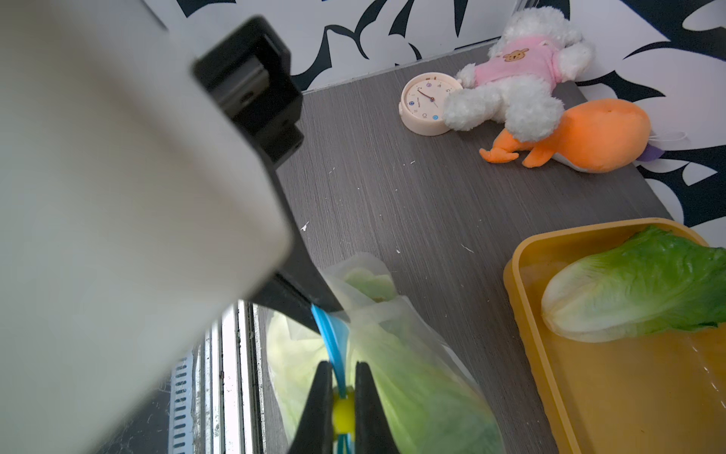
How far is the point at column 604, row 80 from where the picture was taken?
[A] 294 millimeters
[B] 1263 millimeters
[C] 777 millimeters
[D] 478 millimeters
D
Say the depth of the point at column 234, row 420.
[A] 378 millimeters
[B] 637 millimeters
A
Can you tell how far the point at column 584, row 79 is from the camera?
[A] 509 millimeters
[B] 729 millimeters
A
